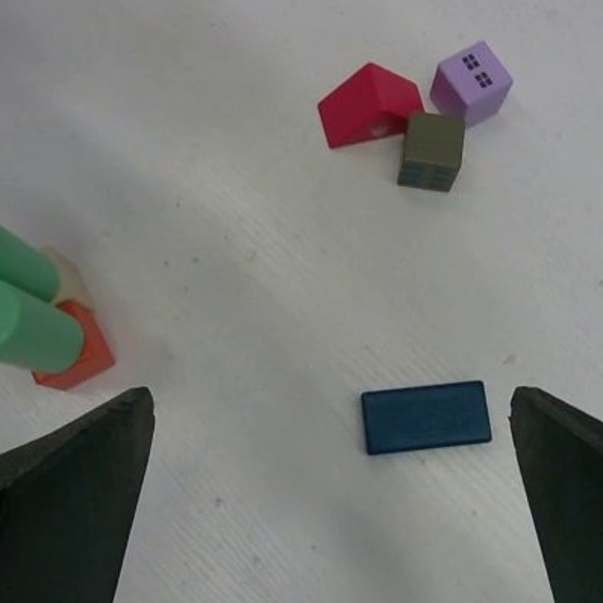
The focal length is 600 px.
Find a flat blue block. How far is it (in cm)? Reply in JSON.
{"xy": [428, 418], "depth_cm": 28.1}
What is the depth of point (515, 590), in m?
0.276
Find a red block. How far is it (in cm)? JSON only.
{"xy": [93, 350], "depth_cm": 27.6}
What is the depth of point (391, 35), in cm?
34.6
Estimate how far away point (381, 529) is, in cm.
28.2
